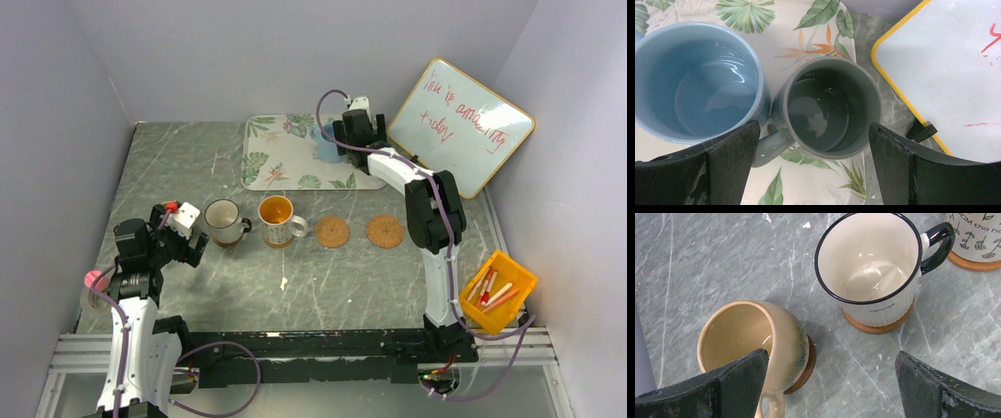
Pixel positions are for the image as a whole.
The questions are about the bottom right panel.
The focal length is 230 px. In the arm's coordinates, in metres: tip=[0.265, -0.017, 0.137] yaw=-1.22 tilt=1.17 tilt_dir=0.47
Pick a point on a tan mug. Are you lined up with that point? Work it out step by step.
Tan mug: pixel (775, 338)
Spot straight below the gripper: (862, 368)
Offset right in the picture ≈ -0.062 m
Offset up in the picture ≈ 0.020 m
Picture right, in the arm's axes = (cos(yaw), sin(yaw)) = (cos(-1.22), sin(-1.22)) = (0.344, -0.939)
Picture up, in the arm's axes = (-sin(yaw), cos(yaw)) = (0.939, 0.344)
Move = offset right * picture right + offset up * picture up = -0.062 * (0.344, -0.939) + 0.020 * (0.939, 0.344) = (-0.003, 0.065) m
Target = tip + move = (0.265, -0.017) + (-0.003, 0.065) = (0.262, 0.048) m
Distance to move = sqrt((-0.003)^2 + 0.065^2) = 0.065 m
Lined up (within 0.02 m)? 0.065 >= 0.02, so no
